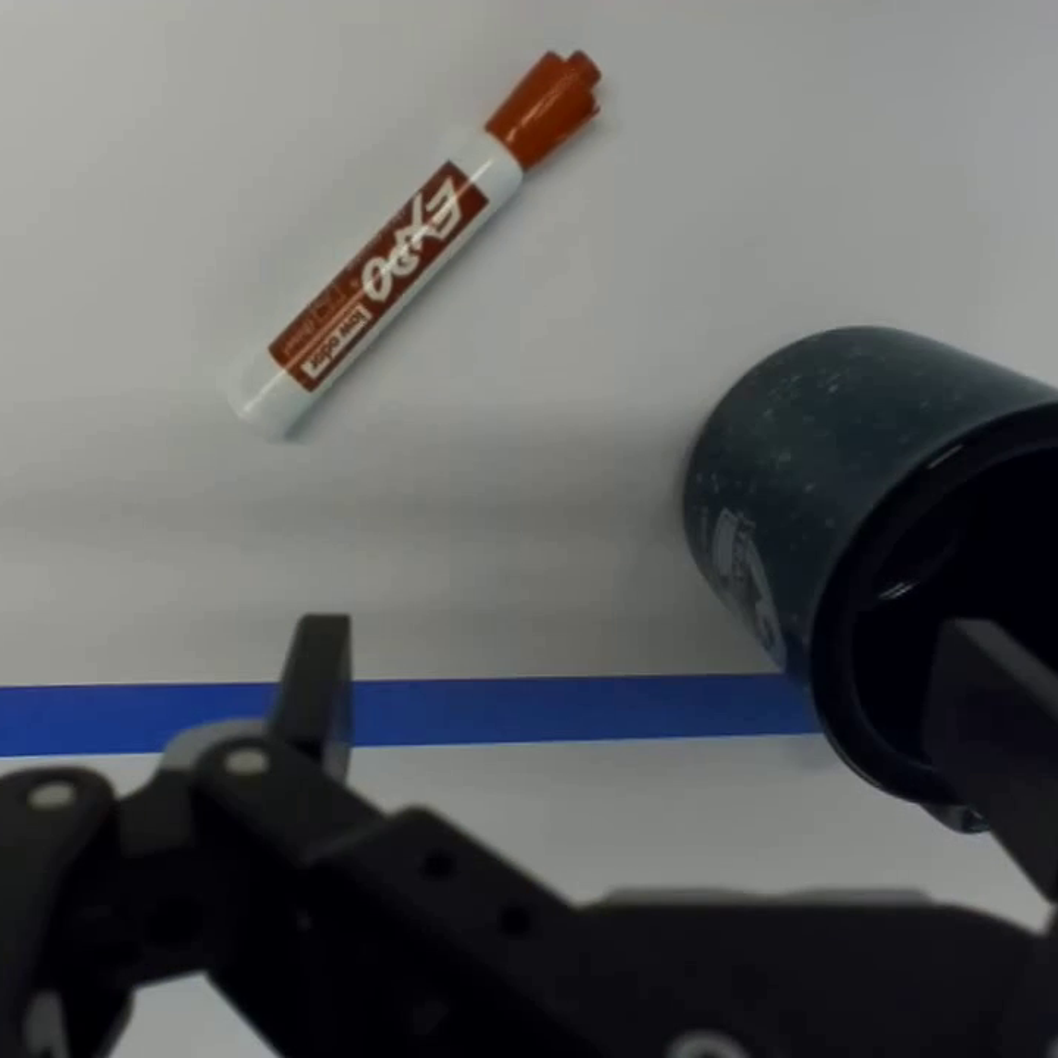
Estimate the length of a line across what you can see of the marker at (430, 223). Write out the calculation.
Physical size: about 12.0 cm
Endpoints: (242, 419), (588, 60)
Apparent size = sqrt((588 - 242)^2 + (419 - 60)^2) = 499 px
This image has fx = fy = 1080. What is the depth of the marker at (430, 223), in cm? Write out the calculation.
Depth = focal length * physical size / apparent size = 1080 * 12.0 / 499 = 26.0 cm
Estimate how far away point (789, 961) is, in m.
0.089
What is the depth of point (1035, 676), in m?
0.135
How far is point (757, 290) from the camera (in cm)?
29.7
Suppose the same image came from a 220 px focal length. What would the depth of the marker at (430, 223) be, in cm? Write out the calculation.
Depth = focal length * physical size / apparent size = 220 * 12.0 / 499 = 5.3 cm
